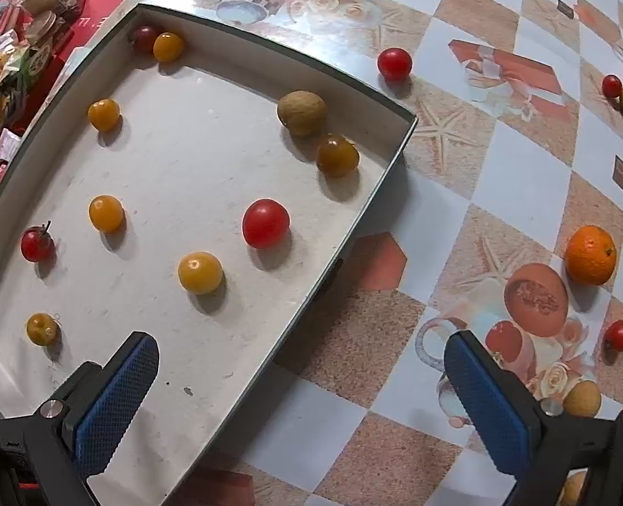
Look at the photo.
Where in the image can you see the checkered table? (520, 170)
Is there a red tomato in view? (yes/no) yes
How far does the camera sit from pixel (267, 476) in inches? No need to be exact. 6 inches, roughly.
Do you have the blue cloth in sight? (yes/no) no
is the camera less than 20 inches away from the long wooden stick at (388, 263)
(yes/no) This photo doesn't show any long wooden stick.
